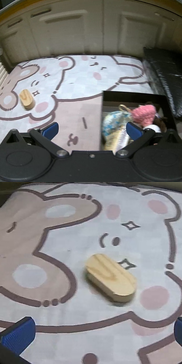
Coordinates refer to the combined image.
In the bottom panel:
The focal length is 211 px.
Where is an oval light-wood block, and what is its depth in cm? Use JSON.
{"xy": [111, 279], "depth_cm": 31.7}
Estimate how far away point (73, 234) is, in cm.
40.0
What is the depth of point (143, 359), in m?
0.27
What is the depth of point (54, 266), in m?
0.36
